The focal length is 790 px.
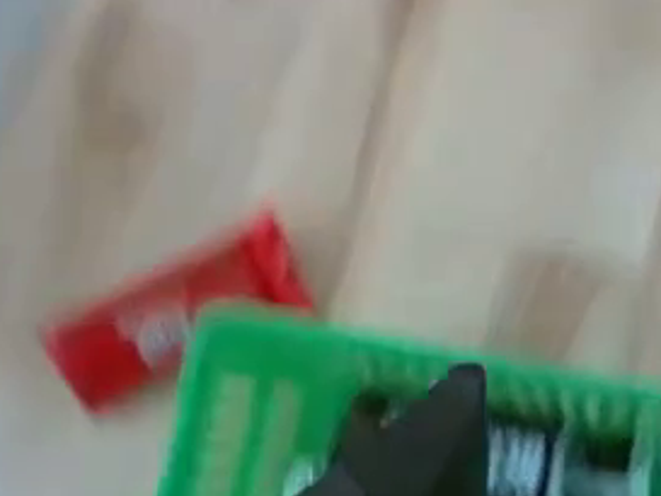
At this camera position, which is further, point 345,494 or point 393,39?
point 393,39

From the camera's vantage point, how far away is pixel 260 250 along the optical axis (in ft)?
0.88

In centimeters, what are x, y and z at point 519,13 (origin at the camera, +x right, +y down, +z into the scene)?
(6.5, -8.1, 26.5)

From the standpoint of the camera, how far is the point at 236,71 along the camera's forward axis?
29.8 cm

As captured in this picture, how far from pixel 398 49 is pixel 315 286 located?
0.287ft

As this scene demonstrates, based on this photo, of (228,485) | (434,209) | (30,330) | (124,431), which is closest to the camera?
(228,485)

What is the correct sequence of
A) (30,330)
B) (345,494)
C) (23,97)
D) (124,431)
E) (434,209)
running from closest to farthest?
(345,494), (434,209), (124,431), (30,330), (23,97)

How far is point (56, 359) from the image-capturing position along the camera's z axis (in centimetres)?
27.9

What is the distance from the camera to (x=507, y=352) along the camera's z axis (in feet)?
0.80

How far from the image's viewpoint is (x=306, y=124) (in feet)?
0.93

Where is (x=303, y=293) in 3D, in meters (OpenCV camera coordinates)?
(-0.007, 0.015, 0.269)

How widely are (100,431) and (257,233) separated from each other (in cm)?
8.7

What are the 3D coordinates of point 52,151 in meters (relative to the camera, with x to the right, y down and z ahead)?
(-0.098, -0.035, 0.318)

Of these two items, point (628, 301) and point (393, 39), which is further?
point (393, 39)

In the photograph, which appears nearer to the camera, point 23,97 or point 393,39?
point 393,39

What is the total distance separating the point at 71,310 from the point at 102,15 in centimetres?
11.2

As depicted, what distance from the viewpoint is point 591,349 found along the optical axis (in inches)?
9.20

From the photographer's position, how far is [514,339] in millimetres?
243

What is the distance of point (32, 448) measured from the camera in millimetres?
294

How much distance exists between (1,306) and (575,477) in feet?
0.70

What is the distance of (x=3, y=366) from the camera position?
305mm

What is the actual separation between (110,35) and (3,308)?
0.351 feet

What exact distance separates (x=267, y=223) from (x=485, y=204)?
2.82 inches
